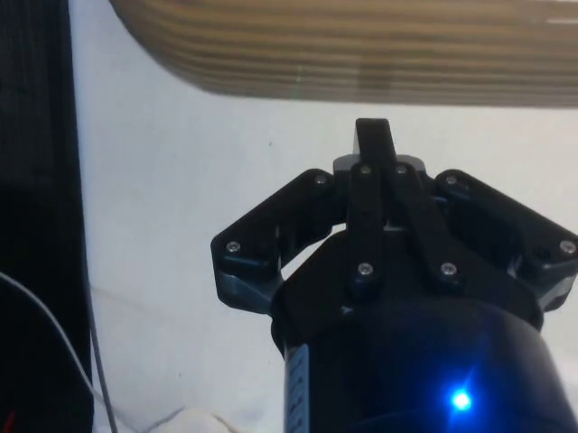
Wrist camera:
the depth at the spot at pixel column 13, row 327?
About 42 in
In three-dimensional space, how far apart are the spot at pixel column 131, row 269 and the spot at pixel column 548, row 151?
About 18 in
Judging from the image, how far is the spot at pixel column 150, row 259 from the spot at pixel column 156, row 68?
About 9 in
